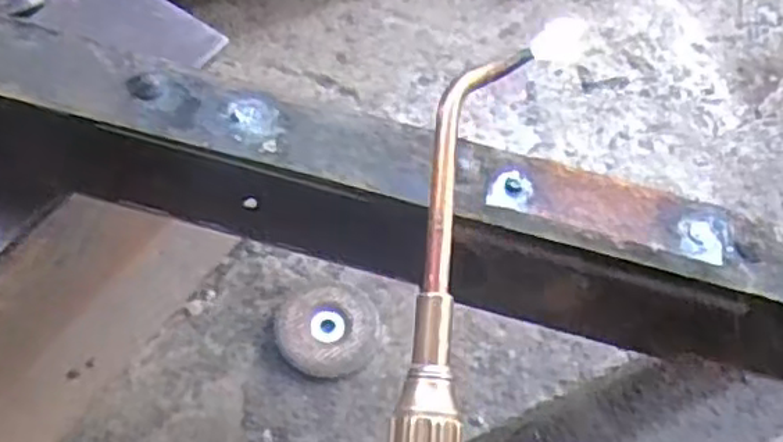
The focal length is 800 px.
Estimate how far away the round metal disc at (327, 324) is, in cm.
71.1
